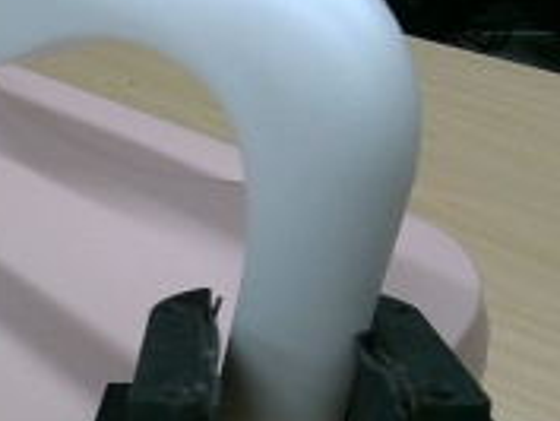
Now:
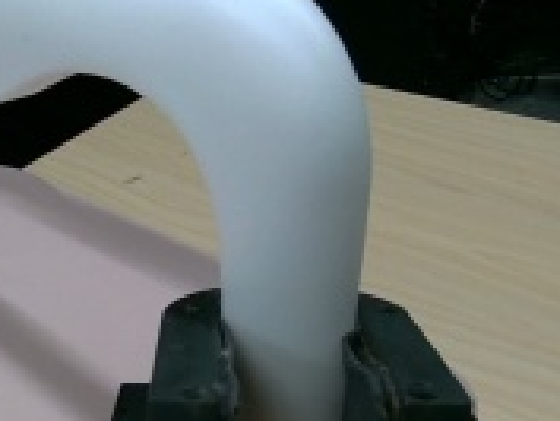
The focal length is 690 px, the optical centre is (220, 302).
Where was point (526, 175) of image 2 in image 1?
[501, 122]
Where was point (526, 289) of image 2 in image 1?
[496, 245]
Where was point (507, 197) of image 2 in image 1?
[480, 145]
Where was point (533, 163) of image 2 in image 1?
[509, 109]
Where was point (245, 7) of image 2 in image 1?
moved
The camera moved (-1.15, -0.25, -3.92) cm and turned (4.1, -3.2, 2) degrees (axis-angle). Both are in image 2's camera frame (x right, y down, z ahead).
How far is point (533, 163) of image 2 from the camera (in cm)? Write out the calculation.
Same point in image 1: (509, 109)
Lens distortion: small
Without the rotation = (509, 109) rotated by (-4.1, 3.2, -2) degrees = (544, 147)
Disparity in y = 147 - 163 = -16 px
Pixels from centre = 147 - 302 = -155 px
Depth = (focal length · move down - pixels from centre · move ahead) / disparity = (690 · (-0.25) - (-155) · (-3.92)) / (-16) = (-172.5 - 607.6) / (-16) = -780.1 / (-16) = 48.8 cm
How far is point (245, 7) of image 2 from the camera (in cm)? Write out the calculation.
Same point in image 1: it moved, so can't triangulate
Estimated depth ≈ 7.5 cm
